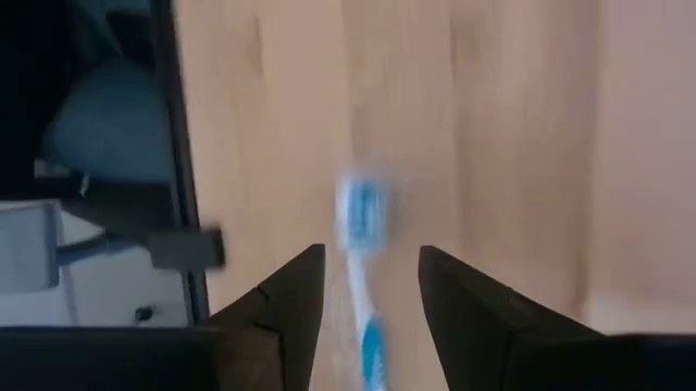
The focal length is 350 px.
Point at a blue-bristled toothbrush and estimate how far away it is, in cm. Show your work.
Position in the image: (361, 194)
Edge pixels: (361, 176), (361, 367)
Size in the image = 367 - 176 = 191 px
True size ≈ 9.4 cm
Depth = focal length × true size / size in the image = 350 × 9.4 / 191 = 17.2 cm
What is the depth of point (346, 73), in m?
0.158
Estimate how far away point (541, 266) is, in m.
0.136
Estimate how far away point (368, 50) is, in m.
0.153
